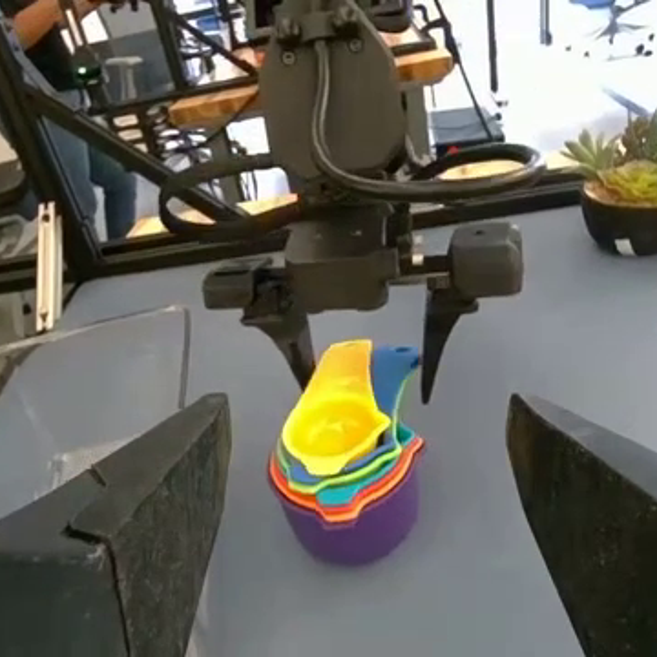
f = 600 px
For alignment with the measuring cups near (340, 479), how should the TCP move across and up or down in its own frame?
Left 0.4 cm, down 12.1 cm.
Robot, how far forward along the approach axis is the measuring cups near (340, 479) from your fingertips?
Approximately 15.6 cm.
